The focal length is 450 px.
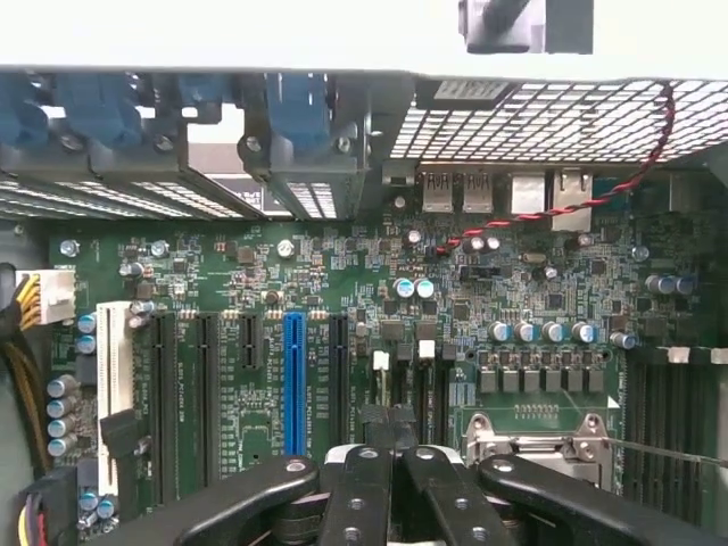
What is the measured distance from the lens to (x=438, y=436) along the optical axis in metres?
0.212

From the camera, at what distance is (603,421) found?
21.8 cm

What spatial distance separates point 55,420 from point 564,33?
0.802 feet

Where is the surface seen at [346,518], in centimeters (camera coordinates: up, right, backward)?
(-4.2, -0.3, -7.7)

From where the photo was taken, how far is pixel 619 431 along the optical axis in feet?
0.716

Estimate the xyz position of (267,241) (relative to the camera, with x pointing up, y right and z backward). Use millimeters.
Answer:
(17, -44, -210)

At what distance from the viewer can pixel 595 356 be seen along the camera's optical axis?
0.216 metres

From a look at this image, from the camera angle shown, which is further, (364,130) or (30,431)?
(30,431)

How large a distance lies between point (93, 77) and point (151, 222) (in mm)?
133

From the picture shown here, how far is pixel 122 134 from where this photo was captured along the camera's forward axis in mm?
93

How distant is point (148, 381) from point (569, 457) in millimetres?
205

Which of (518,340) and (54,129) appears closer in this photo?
(54,129)

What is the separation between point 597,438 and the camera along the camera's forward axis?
213mm

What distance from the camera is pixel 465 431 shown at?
0.215 m

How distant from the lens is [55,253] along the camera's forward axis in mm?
207

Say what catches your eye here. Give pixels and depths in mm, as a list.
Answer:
- motherboard [342,284]: 212 mm

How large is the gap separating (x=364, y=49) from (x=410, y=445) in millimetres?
99
